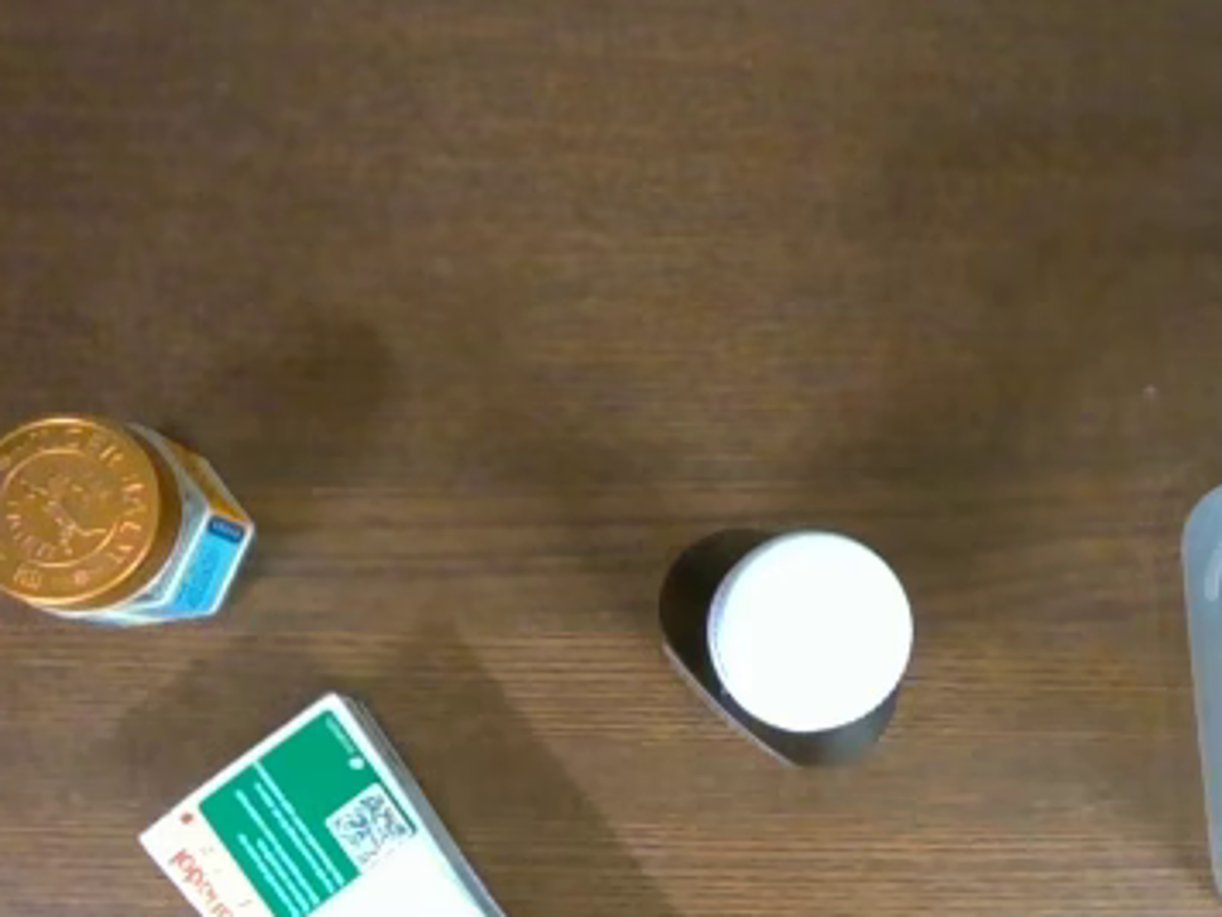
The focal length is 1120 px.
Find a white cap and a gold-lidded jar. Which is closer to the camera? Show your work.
White cap: at (808, 623), depth: about 16.3 cm
Gold-lidded jar: at (70, 516), depth: about 21.8 cm
Comparison: 16.3 < 21.8
Answer: white cap
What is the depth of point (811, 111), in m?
0.29
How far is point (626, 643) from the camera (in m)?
0.27
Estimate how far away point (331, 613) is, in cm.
27.1
